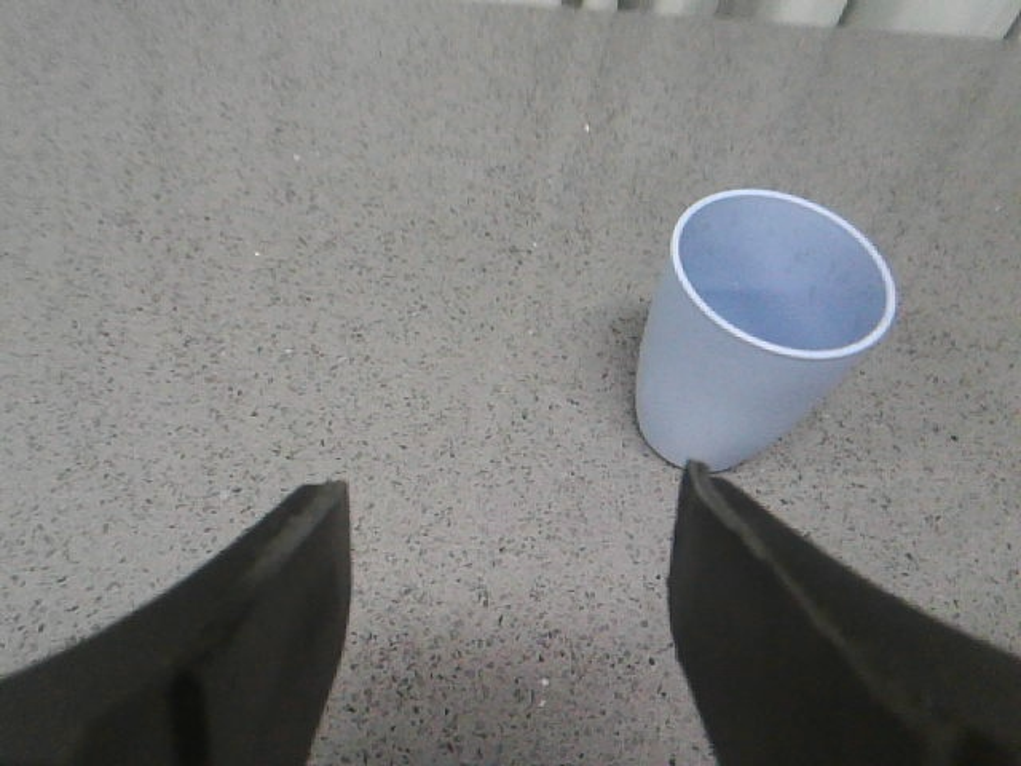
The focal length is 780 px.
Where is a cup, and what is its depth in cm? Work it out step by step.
Location: (774, 294)
Edge pixels: (638, 422), (838, 218)
Span in the image = sqrt((838 - 638)^2 + (422 - 218)^2) = 286 px
Actual span ≈ 11.3 cm
Depth = focal length * actual span / span in the image = 780 * 11.3 / 286 = 30.8 cm
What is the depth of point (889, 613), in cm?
7.8
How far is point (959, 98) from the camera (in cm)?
54.7
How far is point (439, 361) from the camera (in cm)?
36.1
